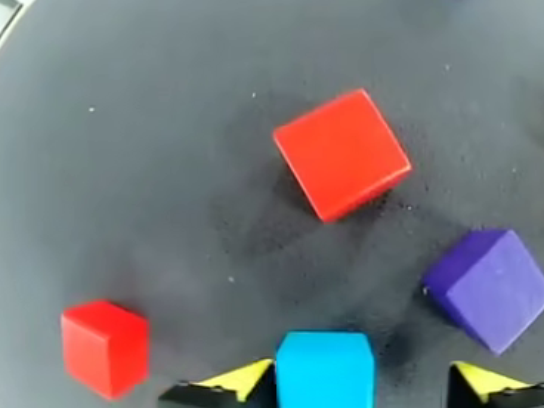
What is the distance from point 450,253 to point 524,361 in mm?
64

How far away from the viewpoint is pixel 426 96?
0.11 meters

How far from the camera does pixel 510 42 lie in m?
0.10

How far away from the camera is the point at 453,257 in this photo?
0.306 feet

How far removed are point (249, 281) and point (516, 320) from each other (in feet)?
0.31

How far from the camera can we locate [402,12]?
0.12 metres

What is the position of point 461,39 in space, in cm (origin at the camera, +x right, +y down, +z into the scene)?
(7.9, -8.1, 10.9)

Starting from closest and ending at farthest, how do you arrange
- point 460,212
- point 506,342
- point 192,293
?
point 506,342 → point 460,212 → point 192,293

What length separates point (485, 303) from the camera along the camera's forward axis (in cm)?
7.0

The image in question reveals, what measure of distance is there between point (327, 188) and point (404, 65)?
0.07 m

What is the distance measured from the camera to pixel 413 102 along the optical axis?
0.11m

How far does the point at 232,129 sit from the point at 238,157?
0.01m

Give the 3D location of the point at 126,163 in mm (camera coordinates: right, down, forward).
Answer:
(-70, -21, 136)

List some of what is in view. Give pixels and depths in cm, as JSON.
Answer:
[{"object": "purple cube", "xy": [488, 289], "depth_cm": 7.0}]

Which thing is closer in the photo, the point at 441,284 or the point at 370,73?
the point at 441,284

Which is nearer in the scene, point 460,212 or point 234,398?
point 234,398

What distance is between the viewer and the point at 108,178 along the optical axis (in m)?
0.14

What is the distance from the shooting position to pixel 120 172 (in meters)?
0.14
